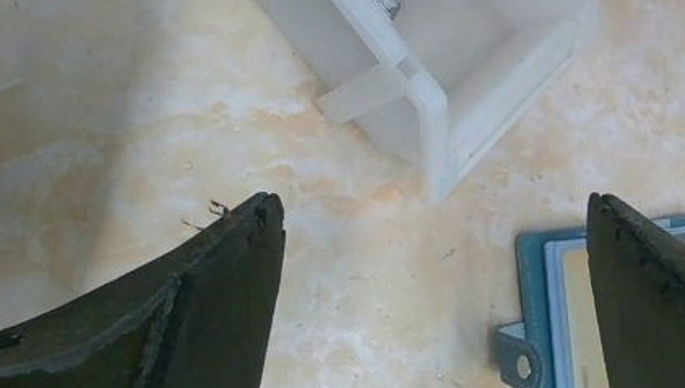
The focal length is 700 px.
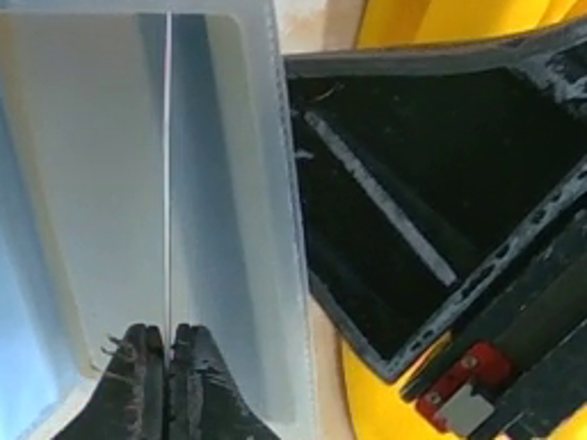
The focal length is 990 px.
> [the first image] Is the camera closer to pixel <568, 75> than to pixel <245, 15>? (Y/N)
N
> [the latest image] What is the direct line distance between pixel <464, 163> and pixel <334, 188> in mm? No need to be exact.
approx. 26 mm
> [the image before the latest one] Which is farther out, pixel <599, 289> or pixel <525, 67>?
pixel <525, 67>
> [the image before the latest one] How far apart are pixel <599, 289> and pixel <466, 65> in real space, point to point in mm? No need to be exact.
approx. 215 mm
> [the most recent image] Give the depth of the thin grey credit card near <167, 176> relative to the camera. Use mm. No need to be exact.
approx. 174 mm
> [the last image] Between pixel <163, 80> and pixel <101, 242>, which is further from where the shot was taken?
pixel <101, 242>
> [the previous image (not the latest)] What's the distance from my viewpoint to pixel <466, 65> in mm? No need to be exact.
approx. 334 mm
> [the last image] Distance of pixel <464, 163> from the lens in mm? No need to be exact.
approx. 186 mm
